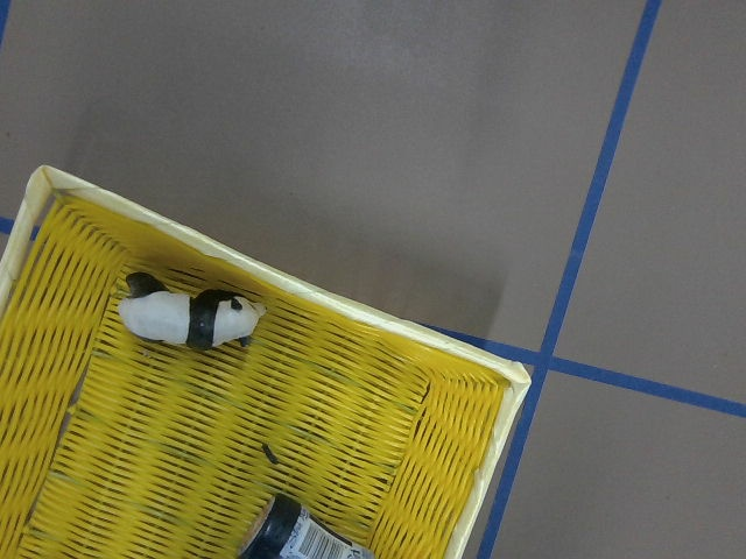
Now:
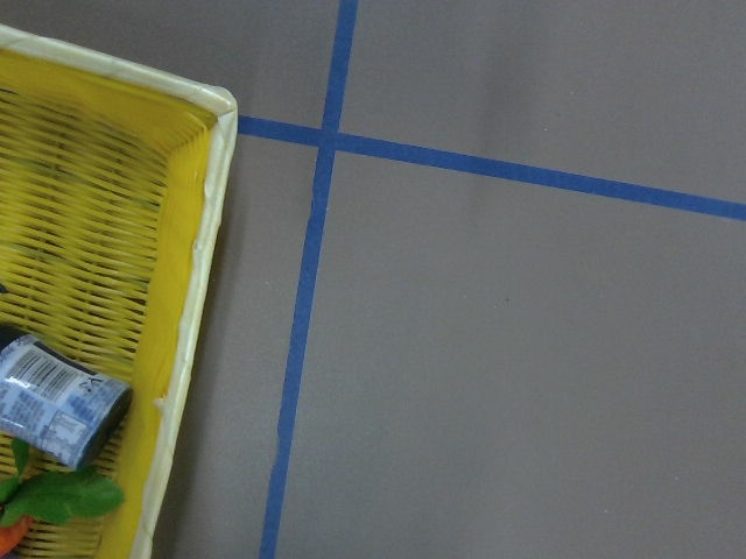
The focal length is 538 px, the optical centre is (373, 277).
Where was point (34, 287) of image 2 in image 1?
[299, 460]
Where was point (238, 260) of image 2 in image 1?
hidden
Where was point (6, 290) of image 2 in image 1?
[277, 461]
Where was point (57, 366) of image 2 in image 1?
[329, 539]
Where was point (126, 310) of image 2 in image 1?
[370, 486]
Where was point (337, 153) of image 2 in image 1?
[549, 371]
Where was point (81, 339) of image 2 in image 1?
[329, 505]
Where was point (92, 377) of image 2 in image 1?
[352, 549]
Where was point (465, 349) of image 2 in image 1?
[628, 537]
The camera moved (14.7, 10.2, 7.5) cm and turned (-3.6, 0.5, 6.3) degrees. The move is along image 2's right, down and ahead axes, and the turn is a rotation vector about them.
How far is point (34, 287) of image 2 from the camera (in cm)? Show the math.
Same point in image 1: (299, 460)
Lens distortion: small
With the camera's turn undone = (299, 460) rotated by (3.6, -0.5, -6.3) degrees = (314, 430)
Disparity in x = 314 − 34 = 280 px
Pixels from centre = 314 − 373 = -59 px
Depth = (focal length × move right − pixels from centre × move ahead) ÷ disparity = (538 × 14.7 − (-59) × 7.5) ÷ 280 = (7908.6 − (-442.5)) ÷ 280 = 8351.1 ÷ 280 = 29.8 cm
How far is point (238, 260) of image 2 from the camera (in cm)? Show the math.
Same point in image 1: hidden, so can't triangulate
Depth ≈ 31.4 cm
